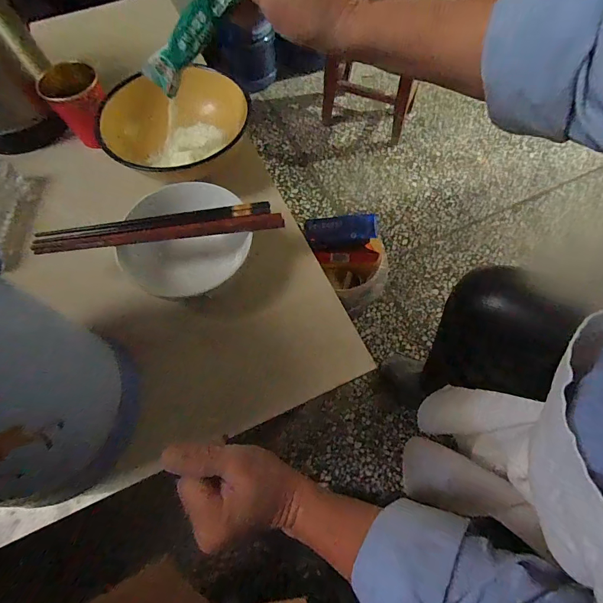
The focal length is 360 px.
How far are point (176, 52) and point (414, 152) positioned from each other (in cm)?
95.4

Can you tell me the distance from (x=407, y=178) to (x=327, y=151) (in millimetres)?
266

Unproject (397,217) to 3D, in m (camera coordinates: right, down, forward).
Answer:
(0.275, -0.241, 1.042)

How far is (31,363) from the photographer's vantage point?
32.7 centimetres

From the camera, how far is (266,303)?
1.348 feet

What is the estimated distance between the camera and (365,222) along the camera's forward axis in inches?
29.69

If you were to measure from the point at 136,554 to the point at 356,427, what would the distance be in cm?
45.9

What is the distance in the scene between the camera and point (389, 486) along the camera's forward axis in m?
0.74

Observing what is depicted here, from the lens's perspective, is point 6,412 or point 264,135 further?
point 264,135

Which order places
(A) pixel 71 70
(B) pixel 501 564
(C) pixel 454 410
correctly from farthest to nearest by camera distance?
(C) pixel 454 410
(A) pixel 71 70
(B) pixel 501 564

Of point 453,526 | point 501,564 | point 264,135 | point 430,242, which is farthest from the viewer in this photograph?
point 264,135

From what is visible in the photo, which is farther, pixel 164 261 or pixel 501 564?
pixel 164 261

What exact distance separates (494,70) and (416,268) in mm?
721

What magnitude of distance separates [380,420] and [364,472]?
112 millimetres

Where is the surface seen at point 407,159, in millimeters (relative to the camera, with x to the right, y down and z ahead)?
(330, -445, 1139)

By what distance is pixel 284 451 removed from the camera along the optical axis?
30.45 inches

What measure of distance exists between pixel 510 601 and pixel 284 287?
1.043 feet

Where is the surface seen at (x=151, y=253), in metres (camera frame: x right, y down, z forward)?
(-0.168, -0.054, 0.408)

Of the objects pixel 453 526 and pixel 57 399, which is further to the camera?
pixel 57 399

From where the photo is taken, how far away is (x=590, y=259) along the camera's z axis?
0.94 meters

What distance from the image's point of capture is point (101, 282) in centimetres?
39.0

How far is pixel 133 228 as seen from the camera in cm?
36.5

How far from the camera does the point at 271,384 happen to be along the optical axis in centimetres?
37.4
